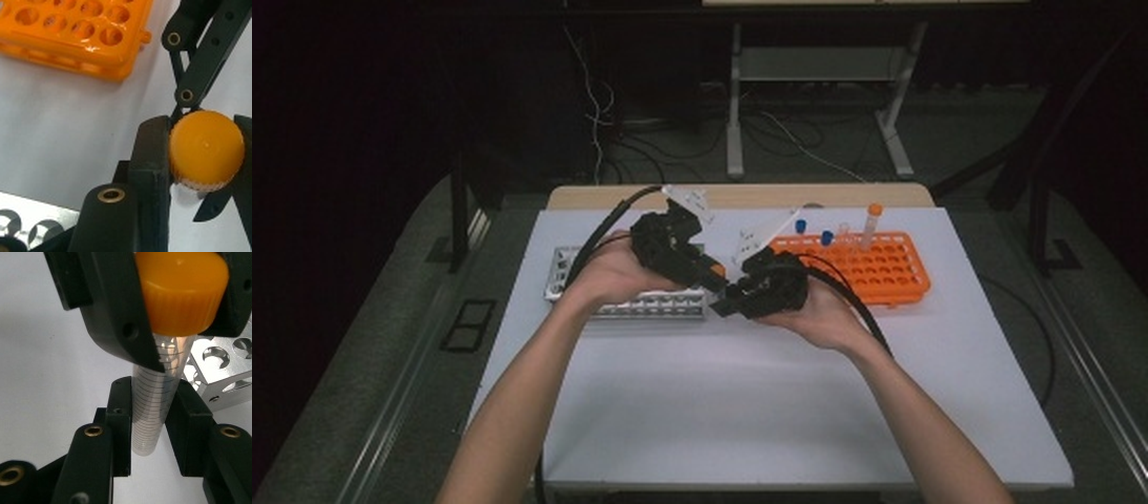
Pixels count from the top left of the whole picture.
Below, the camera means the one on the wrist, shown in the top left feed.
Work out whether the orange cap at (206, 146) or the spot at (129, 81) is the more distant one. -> The spot at (129, 81) is more distant.
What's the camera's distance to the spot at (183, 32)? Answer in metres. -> Maybe 0.14 metres.
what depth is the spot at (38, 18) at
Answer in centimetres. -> I'd say 26 centimetres.
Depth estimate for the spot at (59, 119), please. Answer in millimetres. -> Roughly 283 millimetres from the viewpoint.
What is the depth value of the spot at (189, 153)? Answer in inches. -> About 3 inches from the camera.
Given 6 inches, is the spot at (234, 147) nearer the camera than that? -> Yes.
